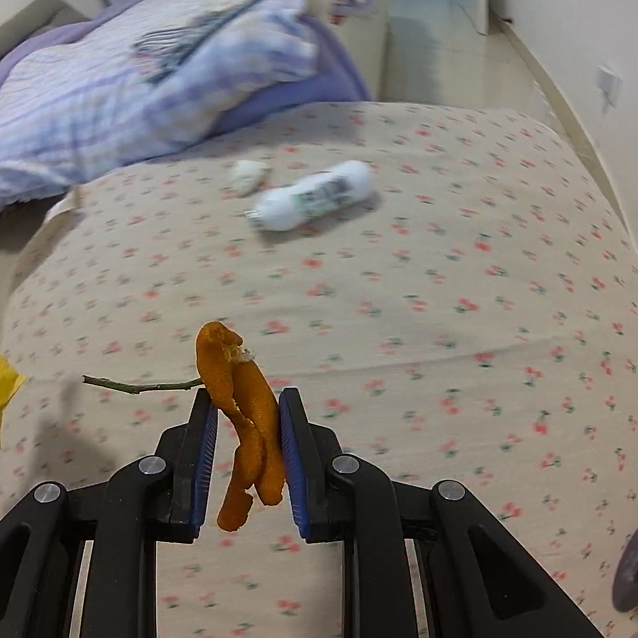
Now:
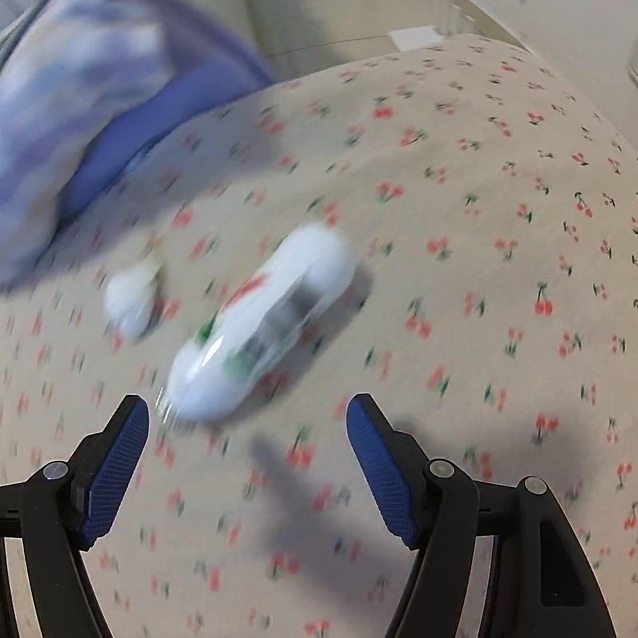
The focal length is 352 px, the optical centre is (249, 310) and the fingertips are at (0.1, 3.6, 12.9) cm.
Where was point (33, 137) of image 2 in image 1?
[232, 72]
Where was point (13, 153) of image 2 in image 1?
[217, 75]
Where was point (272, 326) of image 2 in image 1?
[322, 190]
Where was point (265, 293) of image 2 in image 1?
[324, 176]
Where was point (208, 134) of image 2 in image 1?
[321, 113]
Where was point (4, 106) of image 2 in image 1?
[220, 49]
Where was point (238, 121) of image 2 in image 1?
[339, 112]
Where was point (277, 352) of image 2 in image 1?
[320, 204]
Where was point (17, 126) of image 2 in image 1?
[225, 62]
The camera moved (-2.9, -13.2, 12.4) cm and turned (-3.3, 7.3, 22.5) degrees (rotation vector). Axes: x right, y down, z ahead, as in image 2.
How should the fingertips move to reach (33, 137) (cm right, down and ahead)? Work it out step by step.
Same point in image 1: (232, 72)
Lens distortion: too large to triangulate
Estimated depth ~ 15.4 cm
Right of the camera ~ -12.2 cm
Down from the camera ~ -9.8 cm
Offset = (right, down, depth) - fingertips = (-12.2, -9.8, 15.4) - (0.1, 3.6, 12.9) = (-12.3, -13.4, 2.5) cm
Is that point where the fingertips would close? no
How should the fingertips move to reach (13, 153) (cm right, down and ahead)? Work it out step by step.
Same point in image 1: (217, 75)
Lens distortion: too large to triangulate
Estimated depth ~ 15.6 cm
Right of the camera ~ -13.8 cm
Down from the camera ~ -9.2 cm
Offset = (right, down, depth) - fingertips = (-13.8, -9.2, 15.6) - (0.1, 3.6, 12.9) = (-13.9, -12.8, 2.7) cm
Is that point where the fingertips would close? no
